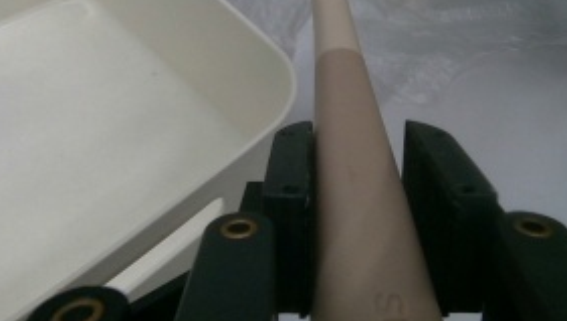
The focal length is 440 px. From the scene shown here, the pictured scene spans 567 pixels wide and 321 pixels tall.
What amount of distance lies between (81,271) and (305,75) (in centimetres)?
22.5

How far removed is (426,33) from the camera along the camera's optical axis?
360 mm

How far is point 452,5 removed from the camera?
1.254 feet

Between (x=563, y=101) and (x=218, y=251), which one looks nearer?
(x=218, y=251)

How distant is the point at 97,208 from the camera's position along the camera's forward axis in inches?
10.45

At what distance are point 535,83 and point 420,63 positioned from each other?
93 millimetres

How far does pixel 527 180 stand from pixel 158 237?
0.783ft

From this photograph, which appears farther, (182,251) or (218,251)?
(182,251)

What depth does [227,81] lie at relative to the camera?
265 mm

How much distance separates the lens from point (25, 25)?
0.343m

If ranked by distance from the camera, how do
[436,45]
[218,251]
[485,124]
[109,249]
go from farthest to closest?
1. [436,45]
2. [485,124]
3. [109,249]
4. [218,251]

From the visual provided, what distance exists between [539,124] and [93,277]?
0.304m

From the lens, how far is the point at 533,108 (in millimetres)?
318

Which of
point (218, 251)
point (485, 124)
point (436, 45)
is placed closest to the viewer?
point (218, 251)

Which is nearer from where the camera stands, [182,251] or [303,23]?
[182,251]

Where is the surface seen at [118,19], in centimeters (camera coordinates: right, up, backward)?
(-12.8, 11.0, -34.1)

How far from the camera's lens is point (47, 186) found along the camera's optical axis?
0.273 metres

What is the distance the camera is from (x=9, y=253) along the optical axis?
25.1cm

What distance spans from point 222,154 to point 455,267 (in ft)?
0.741

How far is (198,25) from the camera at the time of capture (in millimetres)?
256

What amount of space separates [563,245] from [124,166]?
0.852ft

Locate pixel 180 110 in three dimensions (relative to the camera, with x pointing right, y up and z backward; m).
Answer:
(-0.070, 0.035, -0.305)

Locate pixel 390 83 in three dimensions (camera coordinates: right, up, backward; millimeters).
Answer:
(82, 59, -328)
